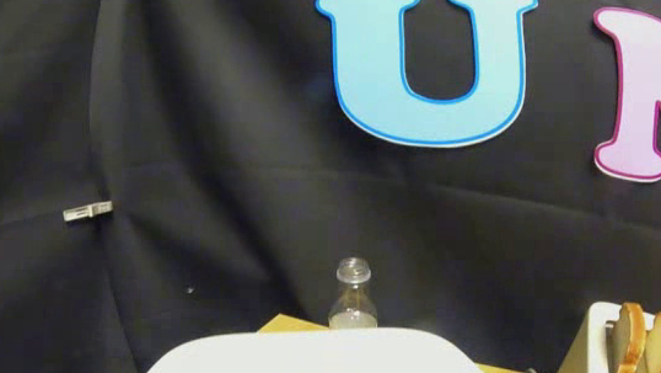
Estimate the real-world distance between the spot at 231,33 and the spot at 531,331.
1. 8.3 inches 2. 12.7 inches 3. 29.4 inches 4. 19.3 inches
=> 3.
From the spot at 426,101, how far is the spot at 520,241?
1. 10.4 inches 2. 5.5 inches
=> 1.
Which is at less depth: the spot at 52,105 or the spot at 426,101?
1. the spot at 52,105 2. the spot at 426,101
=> 2.
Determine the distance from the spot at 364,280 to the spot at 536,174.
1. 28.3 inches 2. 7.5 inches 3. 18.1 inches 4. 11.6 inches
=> 4.
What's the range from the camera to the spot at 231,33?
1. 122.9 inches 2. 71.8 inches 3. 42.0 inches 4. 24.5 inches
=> 4.
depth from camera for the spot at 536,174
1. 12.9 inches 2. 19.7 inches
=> 2.
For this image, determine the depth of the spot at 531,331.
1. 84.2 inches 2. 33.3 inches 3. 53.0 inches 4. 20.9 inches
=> 4.
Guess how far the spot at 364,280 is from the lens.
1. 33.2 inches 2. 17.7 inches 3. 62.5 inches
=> 2.
